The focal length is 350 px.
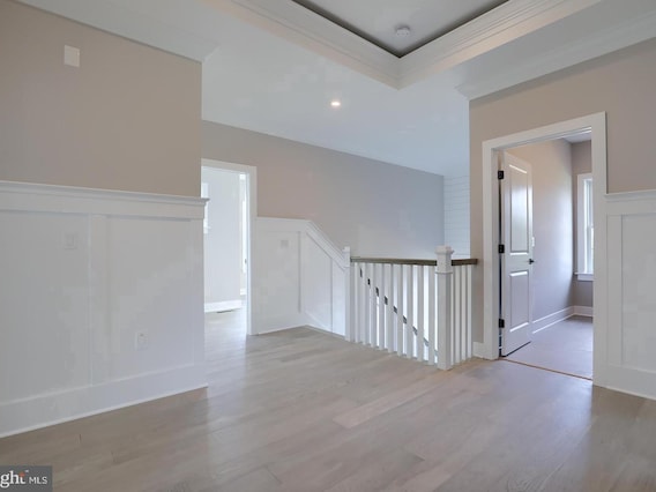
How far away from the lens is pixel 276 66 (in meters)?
2.95

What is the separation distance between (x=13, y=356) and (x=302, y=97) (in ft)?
9.96

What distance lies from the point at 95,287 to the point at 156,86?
4.86 ft

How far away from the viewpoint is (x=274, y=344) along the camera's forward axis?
12.6ft

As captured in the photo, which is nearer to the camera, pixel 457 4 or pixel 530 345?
pixel 457 4

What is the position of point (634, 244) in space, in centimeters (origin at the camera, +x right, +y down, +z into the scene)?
(224, -1, 244)

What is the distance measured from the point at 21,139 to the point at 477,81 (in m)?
3.46

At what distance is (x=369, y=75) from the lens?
3.11 metres

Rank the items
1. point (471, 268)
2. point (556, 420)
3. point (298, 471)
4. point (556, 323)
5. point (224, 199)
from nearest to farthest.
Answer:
point (298, 471) → point (556, 420) → point (471, 268) → point (556, 323) → point (224, 199)

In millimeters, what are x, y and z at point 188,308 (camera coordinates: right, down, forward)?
(-1058, 481, 2705)

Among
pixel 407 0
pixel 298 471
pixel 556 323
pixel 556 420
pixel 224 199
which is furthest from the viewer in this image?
pixel 224 199

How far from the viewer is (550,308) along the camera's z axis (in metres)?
4.75

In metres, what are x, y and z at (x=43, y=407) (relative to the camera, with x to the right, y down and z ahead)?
(-1.71, 0.97, 2.17)

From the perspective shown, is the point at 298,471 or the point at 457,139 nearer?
the point at 298,471

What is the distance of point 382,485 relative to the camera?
5.05 ft

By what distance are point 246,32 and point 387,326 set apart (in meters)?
2.84

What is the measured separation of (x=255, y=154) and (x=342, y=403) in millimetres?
3255

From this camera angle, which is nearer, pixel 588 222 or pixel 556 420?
pixel 556 420

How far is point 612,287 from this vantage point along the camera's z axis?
2.54 metres

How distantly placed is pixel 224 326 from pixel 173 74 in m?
3.24

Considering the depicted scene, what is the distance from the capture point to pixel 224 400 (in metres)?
2.48

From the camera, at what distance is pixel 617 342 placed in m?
2.51

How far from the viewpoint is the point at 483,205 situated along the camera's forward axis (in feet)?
10.9
